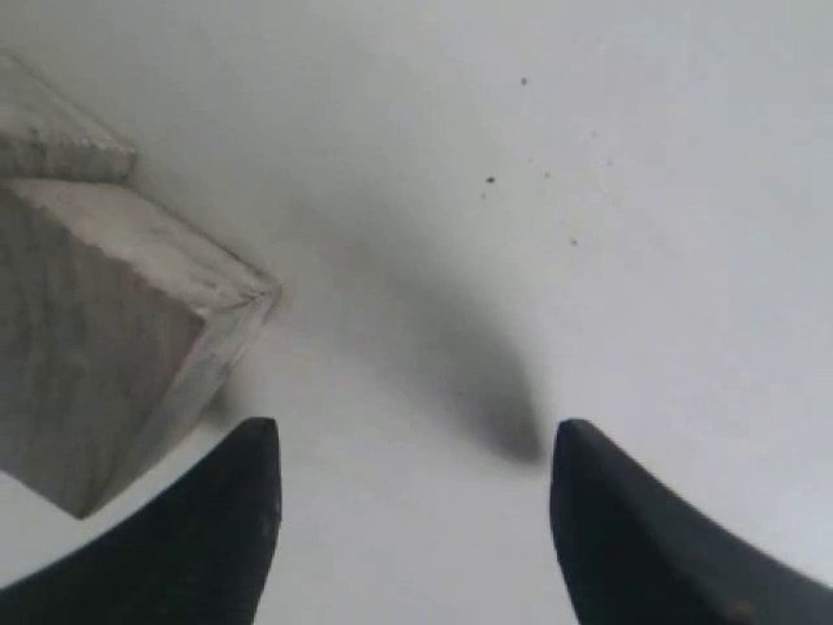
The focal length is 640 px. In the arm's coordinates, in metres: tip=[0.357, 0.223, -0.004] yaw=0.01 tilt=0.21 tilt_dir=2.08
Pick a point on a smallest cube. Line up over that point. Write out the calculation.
Smallest cube: at (112, 337)
Going straight down, the gripper lands at: (420, 421)
Gap right in the image ≈ -0.044 m
Gap up in the image ≈ 0.027 m
Image right, in the arm's axes = (cos(yaw), sin(yaw)) = (cos(0.01), sin(0.01)) = (1.000, 0.010)
Image up, in the arm's axes = (-sin(yaw), cos(yaw)) = (-0.010, 1.000)
Move = gap right × image right + gap up × image up = -0.044 × (1.000, 0.010) + 0.027 × (-0.010, 1.000) = (-0.044, 0.027) m
Goal = tip + move = (0.357, 0.223) + (-0.044, 0.027) = (0.313, 0.250) m
Length of the move = √((-0.044)² + 0.027²) = 0.052 m
Already lined up (within 0.02 m)? 0.052 ≥ 0.02, so no
